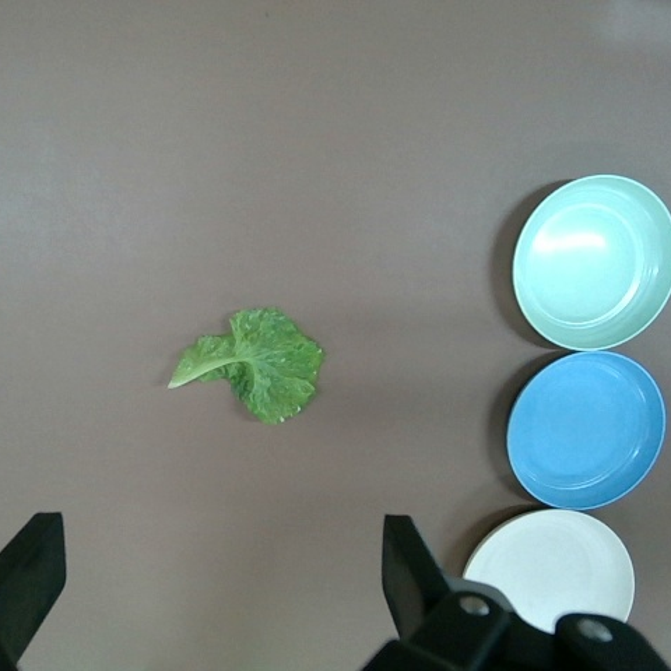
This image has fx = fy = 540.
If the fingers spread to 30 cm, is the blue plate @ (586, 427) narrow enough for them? yes
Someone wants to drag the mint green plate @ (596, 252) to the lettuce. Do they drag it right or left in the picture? left
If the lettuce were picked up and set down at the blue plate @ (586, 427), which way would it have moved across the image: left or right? right
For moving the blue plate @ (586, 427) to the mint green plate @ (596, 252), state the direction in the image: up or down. up
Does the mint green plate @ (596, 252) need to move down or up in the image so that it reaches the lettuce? down
